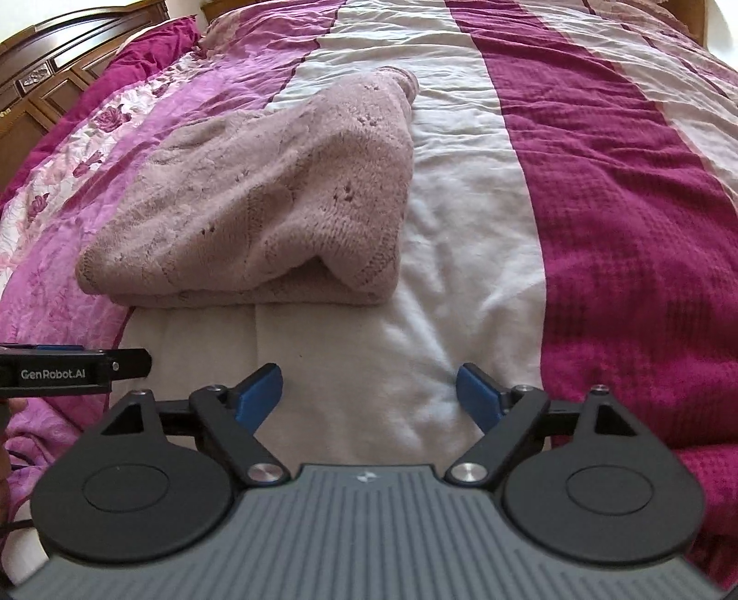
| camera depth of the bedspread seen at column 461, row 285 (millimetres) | 177 |
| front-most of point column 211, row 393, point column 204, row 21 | point column 211, row 393 |
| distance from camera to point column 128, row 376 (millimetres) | 164 |
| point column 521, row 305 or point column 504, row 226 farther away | point column 504, row 226 |
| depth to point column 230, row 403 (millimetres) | 94 |
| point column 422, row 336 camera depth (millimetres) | 168 |
